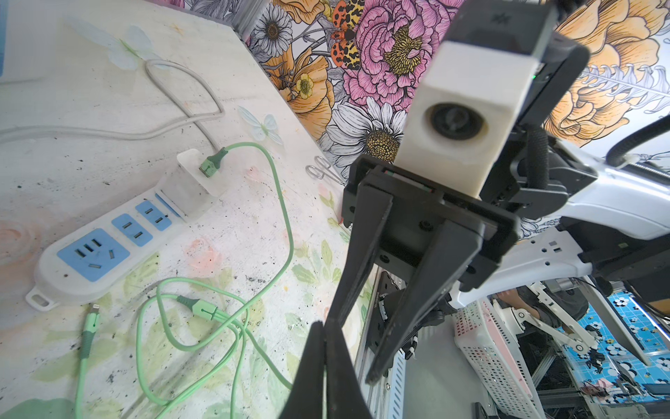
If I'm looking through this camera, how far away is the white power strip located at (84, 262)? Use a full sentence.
The distance between the lens and the white power strip located at (84, 262) is 7.7 inches.
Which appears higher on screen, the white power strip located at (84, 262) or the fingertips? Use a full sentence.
In the picture, the white power strip located at (84, 262) appears higher than the fingertips.
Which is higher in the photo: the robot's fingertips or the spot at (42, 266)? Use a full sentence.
In the photo, the spot at (42, 266) appears higher than the robot's fingertips.
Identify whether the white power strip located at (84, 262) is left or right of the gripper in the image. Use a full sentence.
The side of the gripper that the white power strip located at (84, 262) is on is the left.
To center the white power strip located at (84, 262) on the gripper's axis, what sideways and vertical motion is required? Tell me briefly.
Go 8.0 inches left and 1.7 inches down.
